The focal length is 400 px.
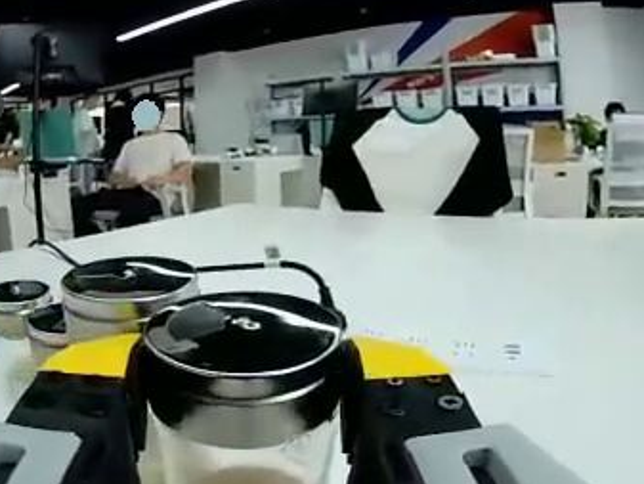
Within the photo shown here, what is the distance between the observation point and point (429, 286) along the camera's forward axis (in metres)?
0.479

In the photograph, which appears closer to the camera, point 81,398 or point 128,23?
point 81,398

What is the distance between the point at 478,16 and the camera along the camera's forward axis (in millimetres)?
4340

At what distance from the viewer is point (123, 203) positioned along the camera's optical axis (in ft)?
7.096

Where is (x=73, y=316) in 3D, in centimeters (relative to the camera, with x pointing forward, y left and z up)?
(12.6, 8.8, -3.2)

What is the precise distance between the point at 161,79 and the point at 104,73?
3.361 m

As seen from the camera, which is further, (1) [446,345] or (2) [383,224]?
(2) [383,224]

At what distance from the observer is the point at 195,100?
4.884 meters

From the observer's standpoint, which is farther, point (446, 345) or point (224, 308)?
point (446, 345)

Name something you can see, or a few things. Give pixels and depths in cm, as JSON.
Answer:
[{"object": "seasoning bottle", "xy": [245, 465], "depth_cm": 9.2}]

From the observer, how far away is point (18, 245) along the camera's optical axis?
1.642 metres

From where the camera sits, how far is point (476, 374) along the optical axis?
0.286 meters

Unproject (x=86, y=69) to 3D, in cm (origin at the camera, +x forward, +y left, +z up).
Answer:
(171.5, 123.6, 88.1)

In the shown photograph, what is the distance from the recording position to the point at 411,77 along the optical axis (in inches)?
192.08

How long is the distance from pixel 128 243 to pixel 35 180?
1310mm

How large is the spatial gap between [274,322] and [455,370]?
0.755 feet

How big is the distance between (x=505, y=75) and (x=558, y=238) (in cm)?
452.3

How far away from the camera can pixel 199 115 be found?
493.6cm
